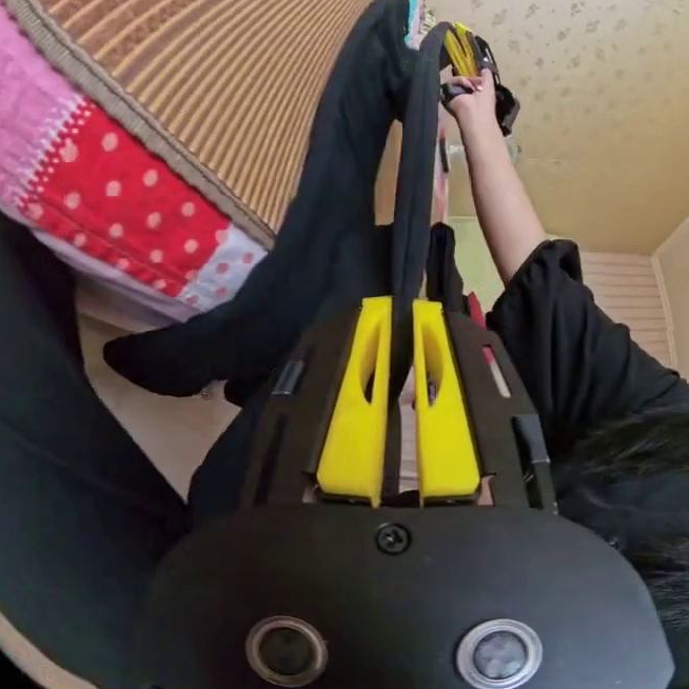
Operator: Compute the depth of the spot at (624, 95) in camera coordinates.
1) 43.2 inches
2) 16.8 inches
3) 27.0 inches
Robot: 3
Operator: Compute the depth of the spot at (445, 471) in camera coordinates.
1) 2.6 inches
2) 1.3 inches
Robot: 1
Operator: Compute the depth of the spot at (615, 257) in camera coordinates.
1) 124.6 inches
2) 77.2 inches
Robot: 2
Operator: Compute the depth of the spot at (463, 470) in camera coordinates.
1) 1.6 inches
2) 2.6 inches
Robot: 2
